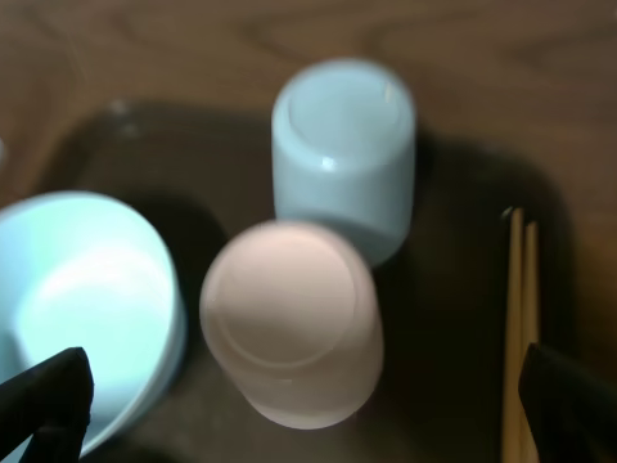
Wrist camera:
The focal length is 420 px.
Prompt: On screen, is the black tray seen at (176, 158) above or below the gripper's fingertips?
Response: above

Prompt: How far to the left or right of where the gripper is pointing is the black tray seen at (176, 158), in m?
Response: left by 0.085 meters

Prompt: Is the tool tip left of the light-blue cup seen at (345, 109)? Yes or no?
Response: yes

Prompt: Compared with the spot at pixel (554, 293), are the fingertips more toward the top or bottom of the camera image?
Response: bottom

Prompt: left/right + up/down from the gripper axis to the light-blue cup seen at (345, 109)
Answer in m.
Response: right by 0.014 meters and up by 0.046 meters

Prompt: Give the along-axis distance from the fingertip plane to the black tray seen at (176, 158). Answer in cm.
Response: 18.6 centimeters

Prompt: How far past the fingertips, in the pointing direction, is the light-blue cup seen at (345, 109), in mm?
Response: 97 millimeters

